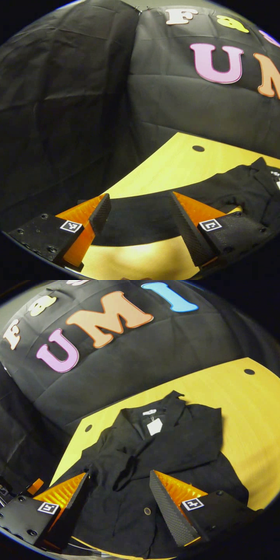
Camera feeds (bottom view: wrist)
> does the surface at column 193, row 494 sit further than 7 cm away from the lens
Yes.
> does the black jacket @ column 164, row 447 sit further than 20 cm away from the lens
Yes.
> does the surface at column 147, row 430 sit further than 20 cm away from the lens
Yes.
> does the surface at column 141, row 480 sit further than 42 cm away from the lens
No.
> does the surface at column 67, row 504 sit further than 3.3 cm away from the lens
Yes.
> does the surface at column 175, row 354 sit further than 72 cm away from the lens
No.
